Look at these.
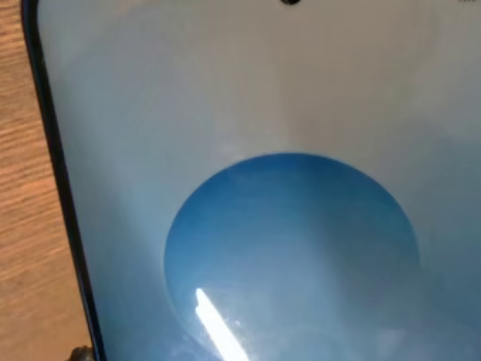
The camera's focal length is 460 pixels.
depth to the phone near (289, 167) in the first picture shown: 74 millimetres.
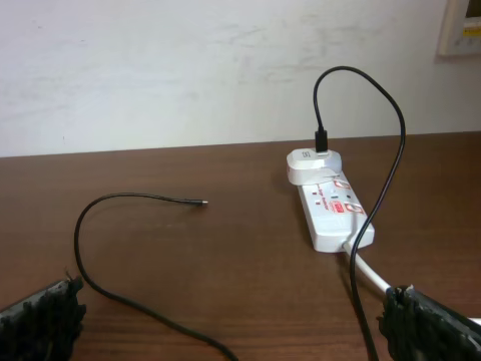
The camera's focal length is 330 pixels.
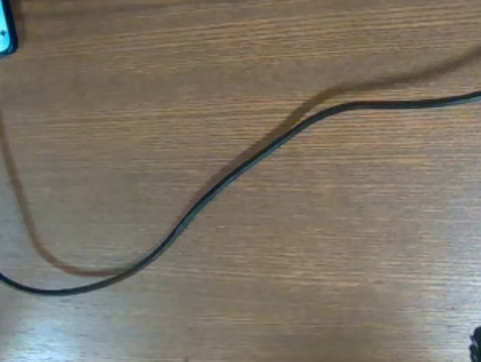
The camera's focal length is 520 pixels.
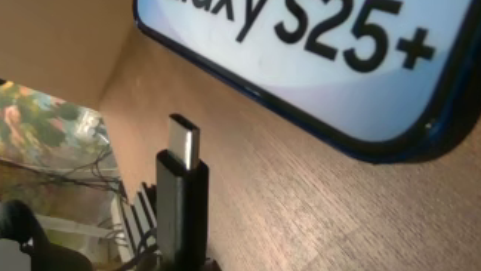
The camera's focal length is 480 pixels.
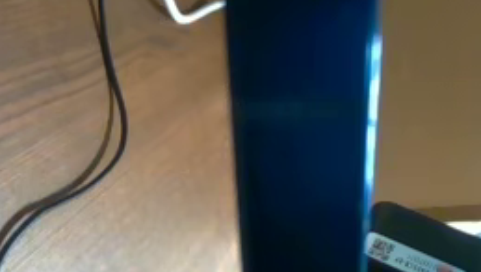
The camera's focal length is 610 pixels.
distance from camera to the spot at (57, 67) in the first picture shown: 73 millimetres.
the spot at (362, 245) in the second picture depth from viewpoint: 349 millimetres.
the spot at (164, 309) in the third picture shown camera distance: 353 millimetres.
